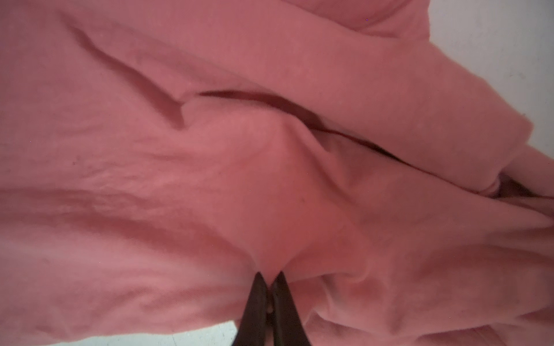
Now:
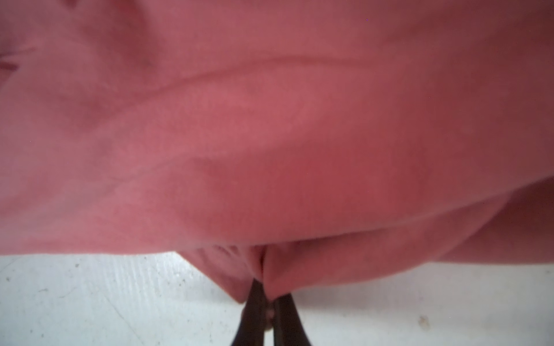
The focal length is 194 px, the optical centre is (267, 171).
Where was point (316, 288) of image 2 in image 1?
out of view
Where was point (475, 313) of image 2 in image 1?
out of view
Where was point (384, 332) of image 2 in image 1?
out of view
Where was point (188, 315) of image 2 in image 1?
out of view
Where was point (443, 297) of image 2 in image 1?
out of view
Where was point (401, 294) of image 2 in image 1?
out of view
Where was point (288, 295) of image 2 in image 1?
on the gripper
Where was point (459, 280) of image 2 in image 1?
out of view
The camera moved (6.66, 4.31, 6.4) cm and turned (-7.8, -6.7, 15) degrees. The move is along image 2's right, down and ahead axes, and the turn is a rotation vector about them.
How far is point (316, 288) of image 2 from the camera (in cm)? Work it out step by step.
In image 1: out of view, so can't triangulate
Estimated depth ≈ 9.9 cm
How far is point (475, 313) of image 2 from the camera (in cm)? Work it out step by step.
In image 1: out of view, so can't triangulate
Estimated depth ≈ 9.3 cm
